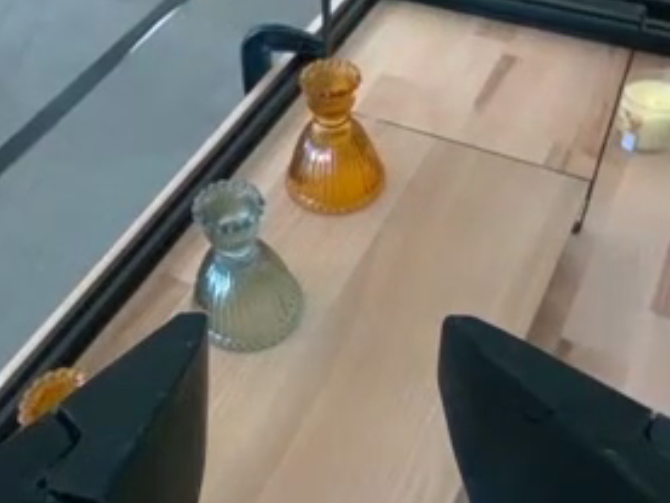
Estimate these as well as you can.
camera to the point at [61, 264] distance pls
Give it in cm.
166.7
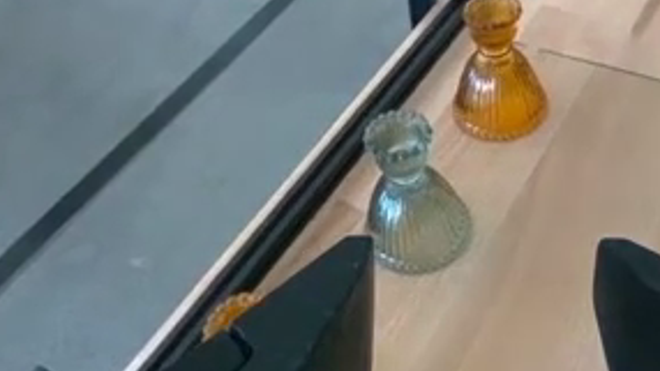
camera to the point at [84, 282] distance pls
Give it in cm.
170.9
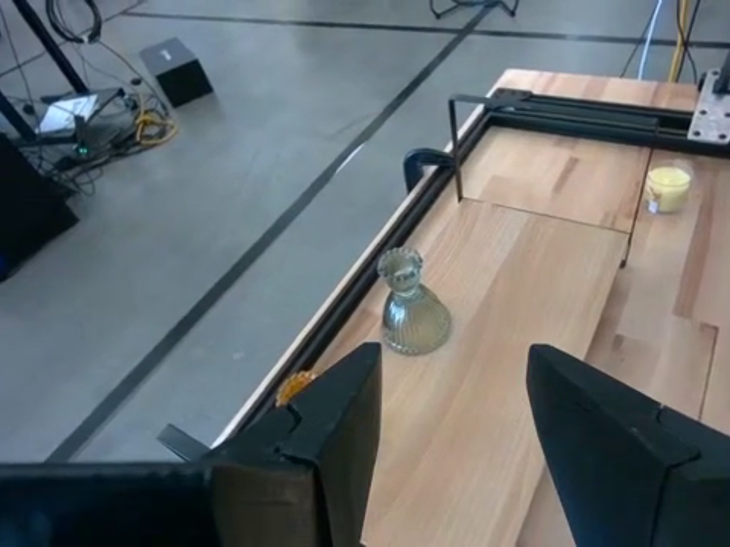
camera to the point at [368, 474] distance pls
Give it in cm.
9.0
